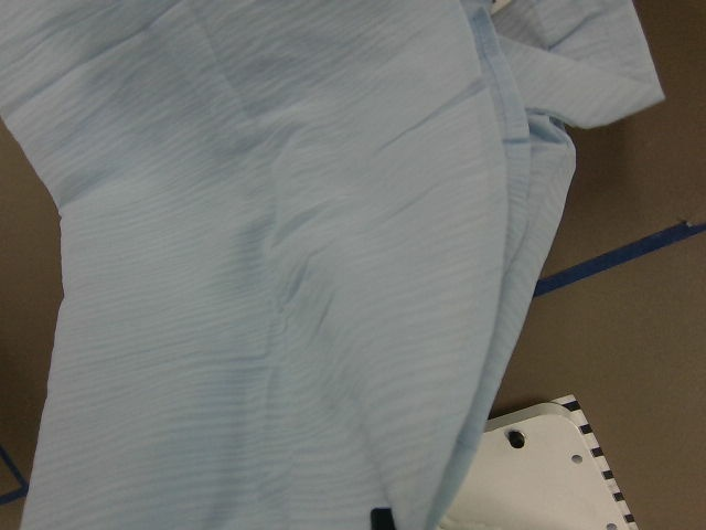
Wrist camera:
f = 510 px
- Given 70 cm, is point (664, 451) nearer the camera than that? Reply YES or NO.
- YES
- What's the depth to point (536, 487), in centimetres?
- 36.1 cm
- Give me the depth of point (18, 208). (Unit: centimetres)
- 39.6 cm
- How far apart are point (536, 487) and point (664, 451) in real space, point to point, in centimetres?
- 8.8 cm
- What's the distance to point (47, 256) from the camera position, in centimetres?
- 40.4 cm
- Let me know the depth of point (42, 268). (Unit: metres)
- 0.410 m
